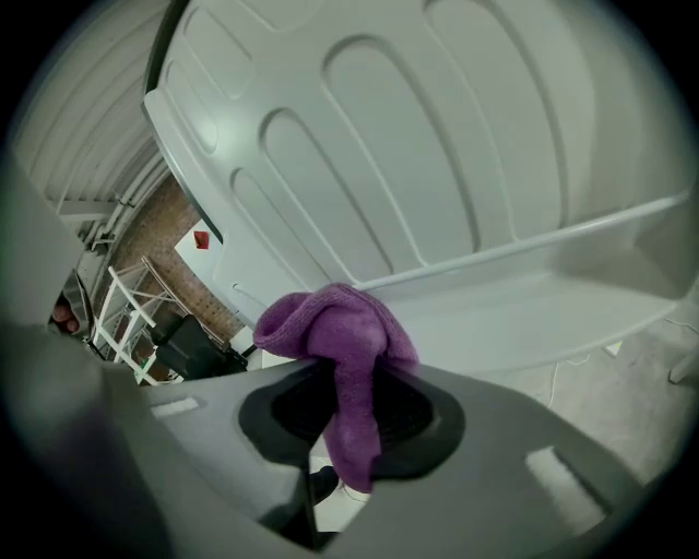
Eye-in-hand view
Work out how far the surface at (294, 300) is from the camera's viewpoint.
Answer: 10.8 cm.
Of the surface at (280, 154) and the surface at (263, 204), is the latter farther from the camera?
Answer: Yes.
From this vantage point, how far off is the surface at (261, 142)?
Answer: 8.2 cm.
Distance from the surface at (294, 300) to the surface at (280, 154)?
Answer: 9.8 cm.
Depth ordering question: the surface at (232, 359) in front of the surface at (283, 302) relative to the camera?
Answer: No.
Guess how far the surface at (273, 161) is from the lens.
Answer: 9.0 cm.
